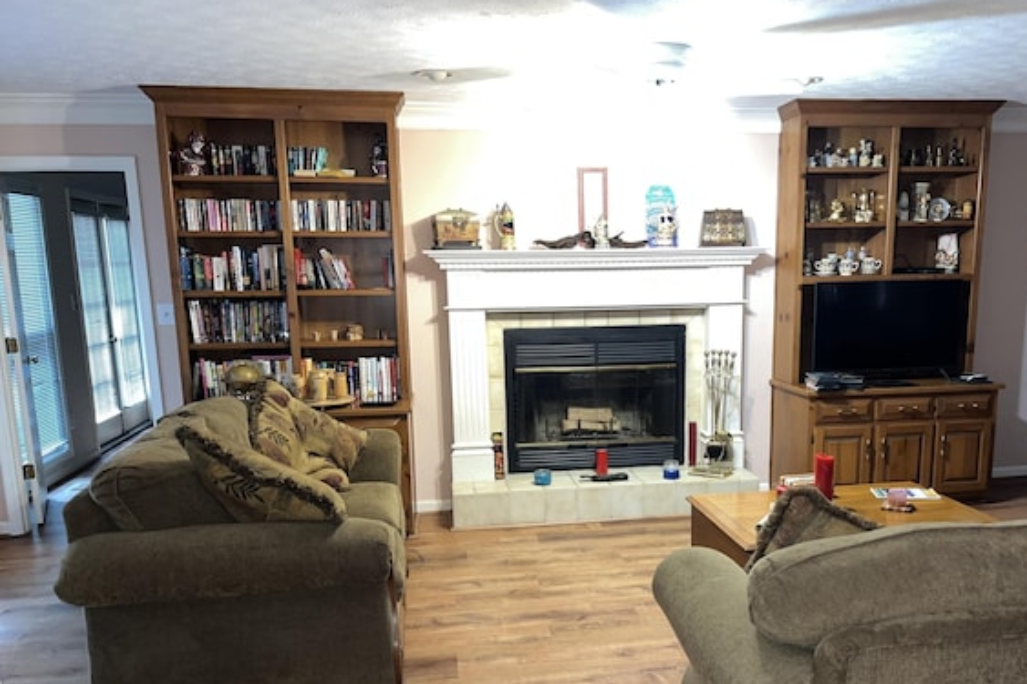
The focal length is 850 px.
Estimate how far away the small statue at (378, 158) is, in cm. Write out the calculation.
Edges: (378, 139), (379, 176)
Physical span ≈ 20.7 cm
Span in pixels = √((379 - 378)² + (176 - 139)²) = 37 px
Distance from the camera = focal length · physical span / span in pixels = 850 · 20.7 / 37 = 475.5 cm
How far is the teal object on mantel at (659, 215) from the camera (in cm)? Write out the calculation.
Edges: (659, 184), (660, 246)
Physical span ≈ 36.9 cm
Span in pixels = √((660 - 659)² + (246 - 184)²) = 62 px
Distance from the camera = focal length · physical span / span in pixels = 850 · 36.9 / 62 = 505.9 cm
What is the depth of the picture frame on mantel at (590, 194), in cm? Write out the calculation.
Edges: (589, 167), (590, 230)
Physical span ≈ 37.8 cm
Span in pixels = √((590 - 589)² + (230 - 167)²) = 63 px
Distance from the camera = focal length · physical span / span in pixels = 850 · 37.8 / 63 = 510.0 cm
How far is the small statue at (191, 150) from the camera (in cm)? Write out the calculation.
Edges: (193, 130), (193, 176)
Physical span ≈ 24.6 cm
Span in pixels = 176 - 130 = 46 px
Distance from the camera = focal length · physical span / span in pixels = 850 · 24.6 / 46 = 454.6 cm
